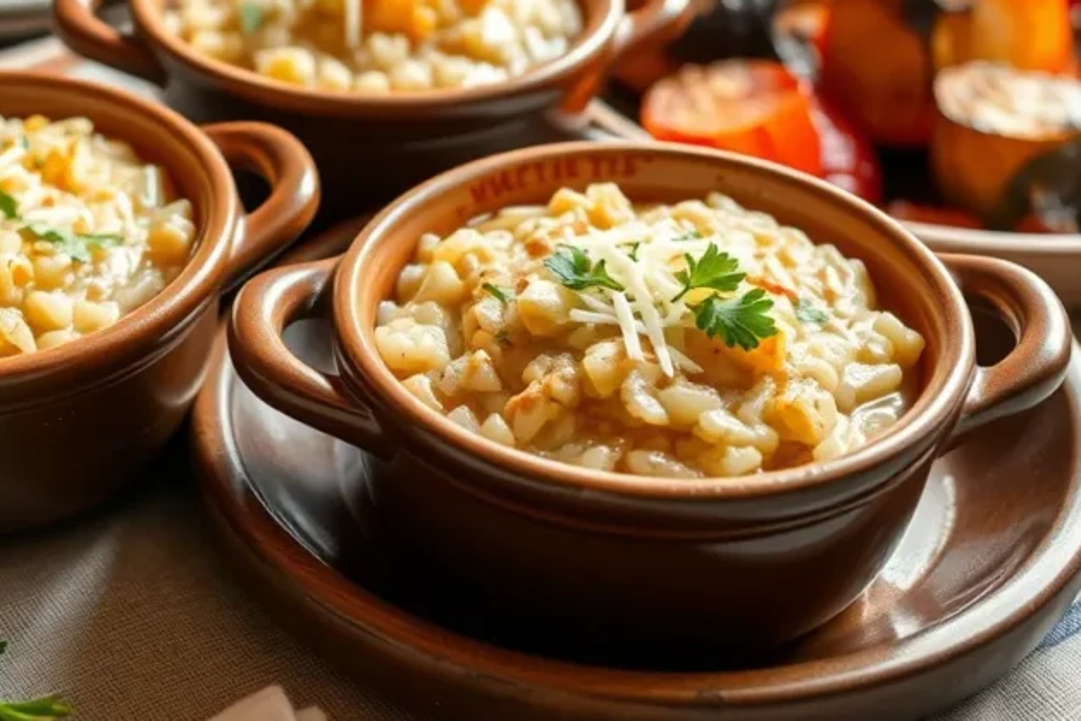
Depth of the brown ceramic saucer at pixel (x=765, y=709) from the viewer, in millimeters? 558 millimeters
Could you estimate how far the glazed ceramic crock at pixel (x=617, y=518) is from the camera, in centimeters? 55.7 centimeters
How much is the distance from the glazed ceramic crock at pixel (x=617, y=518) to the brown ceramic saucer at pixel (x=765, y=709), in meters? 0.050 meters
